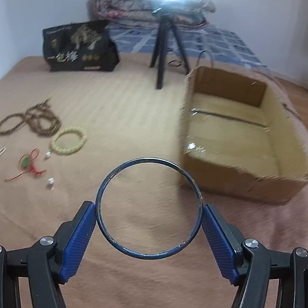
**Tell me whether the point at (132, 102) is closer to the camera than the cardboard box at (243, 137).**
no

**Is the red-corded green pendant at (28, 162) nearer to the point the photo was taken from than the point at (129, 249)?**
no

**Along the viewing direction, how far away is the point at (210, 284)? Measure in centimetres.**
The depth is 15.2 cm.

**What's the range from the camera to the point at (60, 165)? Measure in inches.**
9.8 in or so.

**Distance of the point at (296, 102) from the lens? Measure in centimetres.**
The camera is 111.9 cm from the point at (296, 102).

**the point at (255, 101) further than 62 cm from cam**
no

